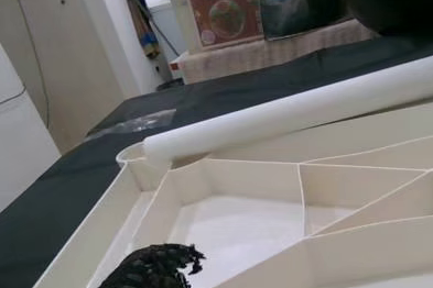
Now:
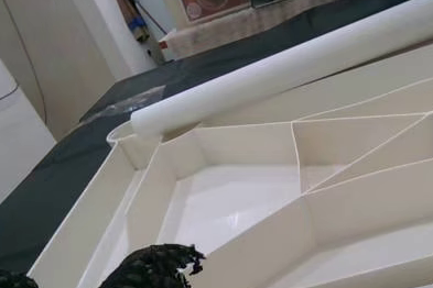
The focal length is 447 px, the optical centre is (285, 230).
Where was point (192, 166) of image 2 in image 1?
[198, 194]
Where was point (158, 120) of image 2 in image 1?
[169, 147]
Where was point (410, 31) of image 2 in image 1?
[416, 88]
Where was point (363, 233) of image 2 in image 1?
[360, 279]
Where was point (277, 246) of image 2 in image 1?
[278, 285]
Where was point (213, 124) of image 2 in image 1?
[222, 156]
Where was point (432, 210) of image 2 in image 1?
[426, 264]
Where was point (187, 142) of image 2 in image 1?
[196, 171]
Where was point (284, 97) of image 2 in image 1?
[293, 137]
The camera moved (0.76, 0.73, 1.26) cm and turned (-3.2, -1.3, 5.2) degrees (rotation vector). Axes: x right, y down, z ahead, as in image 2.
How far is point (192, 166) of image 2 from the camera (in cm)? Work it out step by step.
Same point in image 1: (198, 194)
Lens distortion: small
Without the rotation = (198, 194) rotated by (3.2, 1.3, -5.2) degrees = (204, 177)
Parallax in x = 204 - 192 = 12 px
Pixels from centre = 204 - 285 = -81 px
Depth = (focal length * move right - pixels from centre * move ahead) / parallax = (447 * 0.76 - (-81) * 1.26) / 12 = (339.72 - (-102.06)) / 12 = 441.78 / 12 = 36.8 cm
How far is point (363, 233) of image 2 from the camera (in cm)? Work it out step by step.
Same point in image 1: (360, 279)
Lens distortion: small
Without the rotation = (360, 279) rotated by (3.2, 1.3, -5.2) degrees = (373, 247)
Parallax in y = 247 - 233 = 14 px
Pixels from centre = 247 - 230 = 17 px
Depth = (focal length * move down - pixels from centre * move ahead) / parallax = (447 * 0.73 - 17 * 1.26) / 14 = (326.31 - 21.42) / 14 = 304.89 / 14 = 21.8 cm
